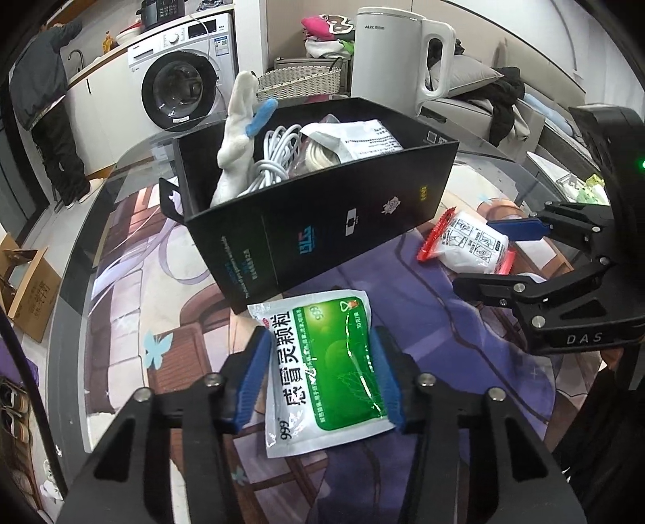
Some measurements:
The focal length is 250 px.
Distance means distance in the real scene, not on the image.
The Euclidean distance from the spot at x=215, y=453 to the spot at x=460, y=94 measures 165.3 cm.
In this image, the depth of the spot at x=243, y=156 is roughly 14.8 cm.
From the lens, the spot at x=460, y=94 is about 100.4 cm away.
